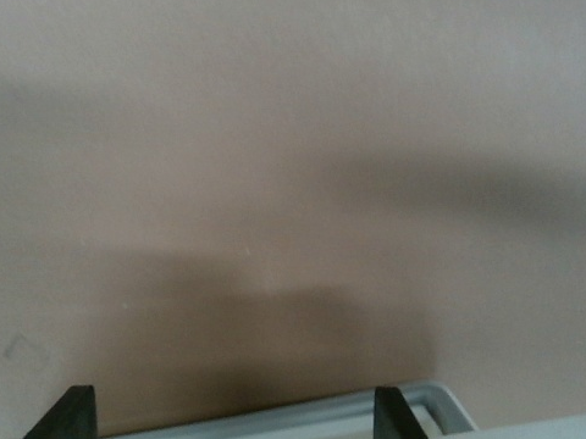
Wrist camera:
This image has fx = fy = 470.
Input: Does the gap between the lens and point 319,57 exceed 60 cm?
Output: no
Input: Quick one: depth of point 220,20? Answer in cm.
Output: about 23.5 cm
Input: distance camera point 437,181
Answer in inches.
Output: about 10.9 in
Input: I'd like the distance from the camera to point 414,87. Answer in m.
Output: about 0.258 m
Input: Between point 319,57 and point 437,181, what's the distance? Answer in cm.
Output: about 9.7 cm
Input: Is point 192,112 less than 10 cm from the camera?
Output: no
